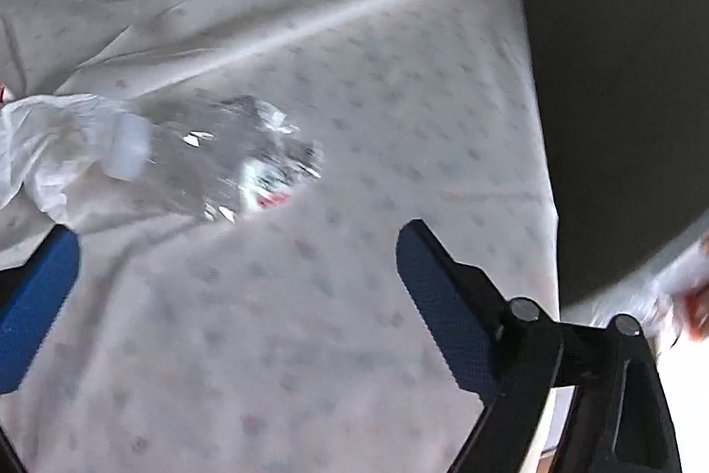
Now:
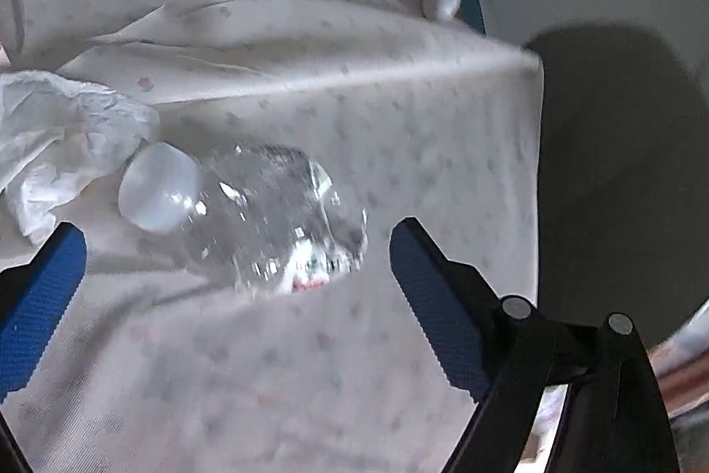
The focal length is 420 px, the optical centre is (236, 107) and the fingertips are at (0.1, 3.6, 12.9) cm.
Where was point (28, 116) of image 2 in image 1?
[31, 127]
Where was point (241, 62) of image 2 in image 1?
[197, 45]
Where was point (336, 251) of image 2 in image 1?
[287, 164]
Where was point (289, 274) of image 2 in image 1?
[249, 192]
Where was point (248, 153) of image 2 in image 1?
[207, 110]
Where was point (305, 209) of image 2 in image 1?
[256, 139]
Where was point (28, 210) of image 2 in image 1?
[42, 193]
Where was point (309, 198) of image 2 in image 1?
[260, 130]
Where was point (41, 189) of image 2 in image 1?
[50, 176]
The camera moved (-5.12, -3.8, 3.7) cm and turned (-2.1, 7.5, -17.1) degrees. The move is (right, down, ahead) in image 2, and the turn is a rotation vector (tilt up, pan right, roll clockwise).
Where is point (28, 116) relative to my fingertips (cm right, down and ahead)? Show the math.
In image 1: (31, 127)
Lens distortion: too large to triangulate
Depth by eye ≈ 15.7 cm
Right of the camera ≈ -8.5 cm
Down from the camera ≈ 0.4 cm
From the fingertips = (right, down, depth) − fingertips = (-8.5, 0.4, 15.7) − (0.1, 3.6, 12.9) = (-8.6, -3.2, 2.8) cm
Would closing now pinch that exact spot? no
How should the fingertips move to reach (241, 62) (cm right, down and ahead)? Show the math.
In image 1: (197, 45)
Lens distortion: small
Corrected for the turn = (197, 45) rotated by (2.1, -7.5, 17.1) degrees = (164, 11)
Shift in x = 164 − 241 = -77 px
Pixels from centre = 164 − 236 = -72 px
Depth = (focal length × move right − pixels from centre × move ahead) / shift = (420 × (-5.12) − (-72) × 3.7) / (-77) = (-2150.4 − (-266.4)) / (-77) = -1884 / (-77) = 24.5 cm
Right of the camera = (x − centre x) × depth / focal length = (241 − 236) × 24.5 / 420 = 0.3 cm
Down from the camera = (y − centre y) × depth / focal length = (62 − 107) × 24.5 / 420 = -2.6 cm
From the fingertips = (right, down, depth) − fingertips = (0.3, -2.6, 24.5) − (0.1, 3.6, 12.9) = (0.2, -6.2, 11.6) cm
Would closing now pinch that exact spot? no
